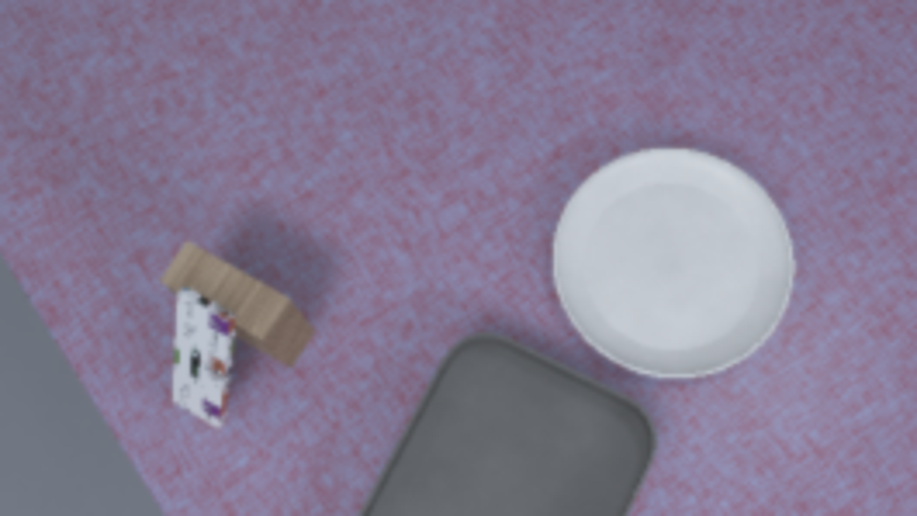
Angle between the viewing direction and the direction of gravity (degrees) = 18
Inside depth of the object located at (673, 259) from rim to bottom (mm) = 14
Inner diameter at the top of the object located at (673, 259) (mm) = 199
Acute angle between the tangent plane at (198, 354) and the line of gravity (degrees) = 32
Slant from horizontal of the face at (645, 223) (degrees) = 0
